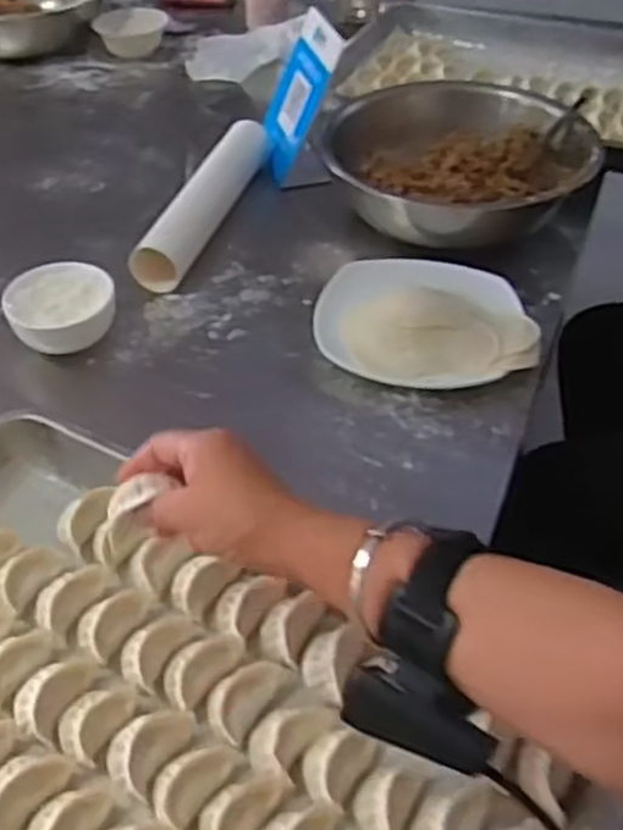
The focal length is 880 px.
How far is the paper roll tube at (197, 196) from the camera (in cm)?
94.1
